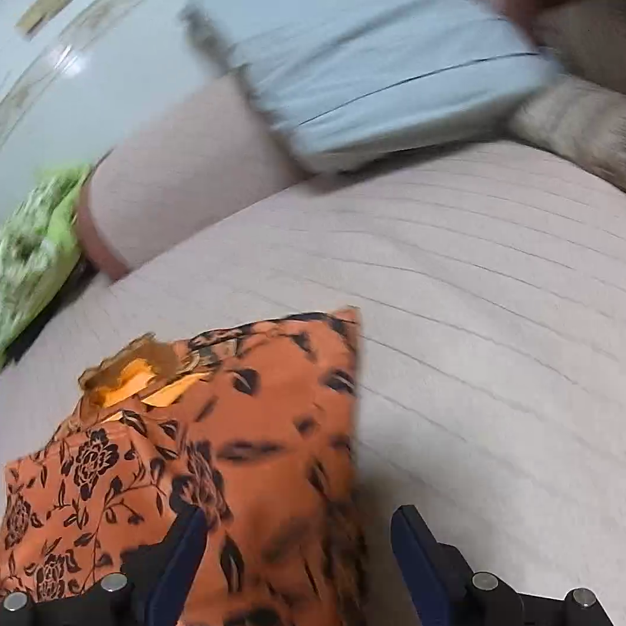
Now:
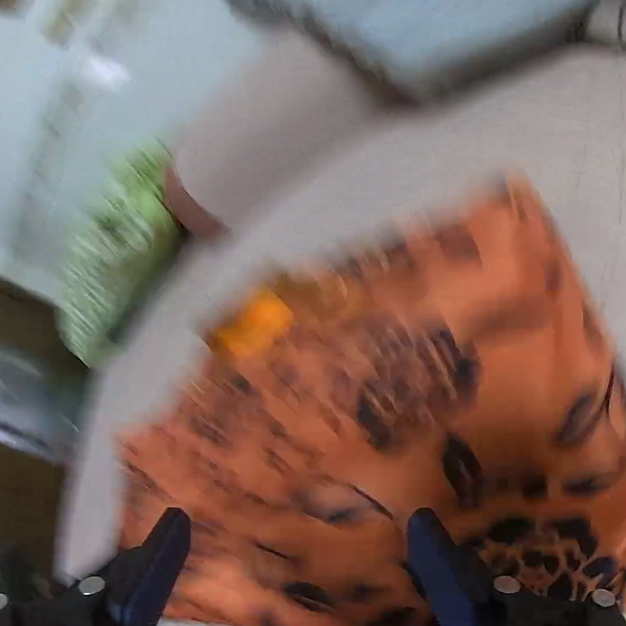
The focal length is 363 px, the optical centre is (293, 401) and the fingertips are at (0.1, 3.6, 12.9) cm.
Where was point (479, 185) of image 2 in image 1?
[332, 279]
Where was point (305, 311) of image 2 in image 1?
[160, 380]
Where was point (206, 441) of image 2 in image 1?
[70, 479]
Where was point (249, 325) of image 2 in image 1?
[119, 381]
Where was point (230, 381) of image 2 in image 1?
[93, 429]
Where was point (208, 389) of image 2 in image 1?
[76, 431]
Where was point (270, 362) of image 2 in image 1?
[126, 420]
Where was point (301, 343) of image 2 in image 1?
[150, 410]
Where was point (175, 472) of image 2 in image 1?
[45, 501]
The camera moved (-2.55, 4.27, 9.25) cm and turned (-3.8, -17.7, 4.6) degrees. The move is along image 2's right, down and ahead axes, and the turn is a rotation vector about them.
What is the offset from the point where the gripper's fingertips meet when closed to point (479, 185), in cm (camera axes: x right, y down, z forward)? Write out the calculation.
In image 1: (332, 279)
Lens distortion: too large to triangulate
Depth by eye ≈ 21.9 cm
Right of the camera ≈ 14.5 cm
Down from the camera ≈ -17.0 cm
Offset = (right, down, depth) - fingertips = (14.5, -17.0, 21.9) - (0.1, 3.6, 12.9) = (14.4, -20.6, 9.0) cm
Between the fingers? no
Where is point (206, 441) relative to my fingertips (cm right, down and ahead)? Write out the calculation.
In image 1: (70, 479)
Lens distortion: too large to triangulate
Depth by eye ≈ 25.9 cm
Right of the camera ≈ -6.4 cm
Down from the camera ≈ 2.9 cm
Offset = (right, down, depth) - fingertips = (-6.4, 2.9, 25.9) - (0.1, 3.6, 12.9) = (-6.5, -0.7, 13.0) cm
Between the fingers? no
